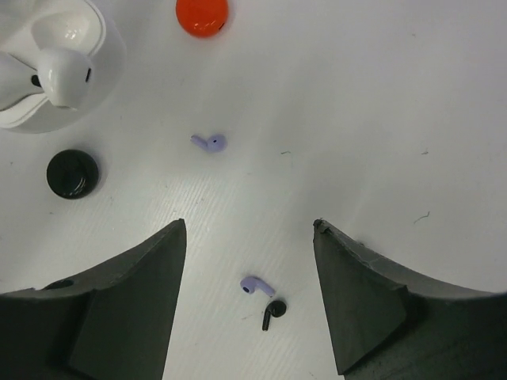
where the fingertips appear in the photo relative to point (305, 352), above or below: above
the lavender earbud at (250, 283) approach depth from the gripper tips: 3 centimeters
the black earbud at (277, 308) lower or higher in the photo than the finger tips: lower
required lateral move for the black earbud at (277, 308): right
